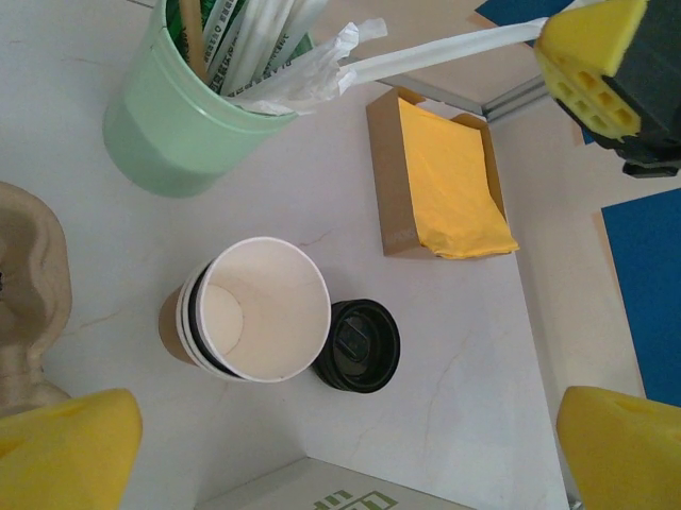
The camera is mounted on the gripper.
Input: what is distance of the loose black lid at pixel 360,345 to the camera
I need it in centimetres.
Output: Around 42.0 cm.
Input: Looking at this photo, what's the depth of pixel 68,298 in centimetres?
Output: Around 23.2 cm.
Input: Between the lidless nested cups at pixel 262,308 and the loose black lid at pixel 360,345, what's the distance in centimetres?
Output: Around 13.1 cm.
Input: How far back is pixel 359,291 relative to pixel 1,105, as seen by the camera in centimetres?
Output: Around 18.1 cm.
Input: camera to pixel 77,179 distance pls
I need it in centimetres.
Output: Around 31.8 cm.
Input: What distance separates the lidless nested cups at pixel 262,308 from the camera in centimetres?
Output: Around 33.0 cm.
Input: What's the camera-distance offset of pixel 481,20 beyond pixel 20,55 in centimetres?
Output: Around 24.3 cm.
